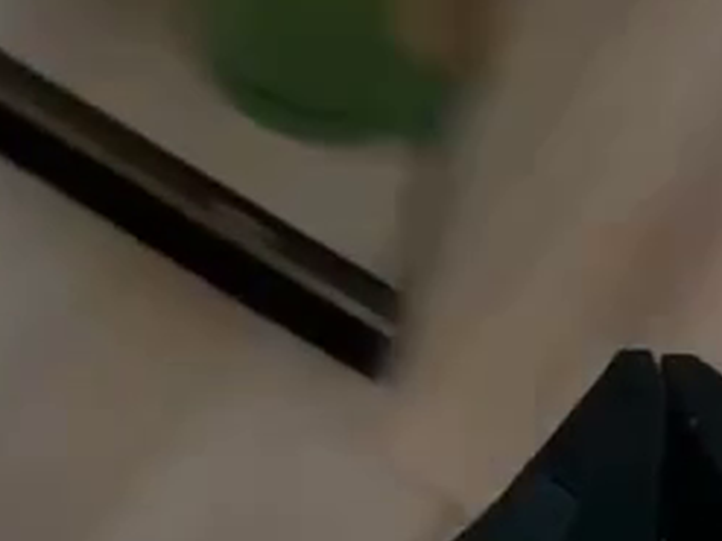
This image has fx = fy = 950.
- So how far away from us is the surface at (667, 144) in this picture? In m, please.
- 0.261 metres
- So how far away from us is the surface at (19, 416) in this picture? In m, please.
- 0.219 metres
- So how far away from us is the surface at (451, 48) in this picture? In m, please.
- 0.183 metres
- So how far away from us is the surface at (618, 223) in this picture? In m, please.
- 0.247 metres
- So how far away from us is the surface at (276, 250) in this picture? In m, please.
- 0.203 metres
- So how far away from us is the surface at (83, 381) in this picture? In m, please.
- 0.223 metres
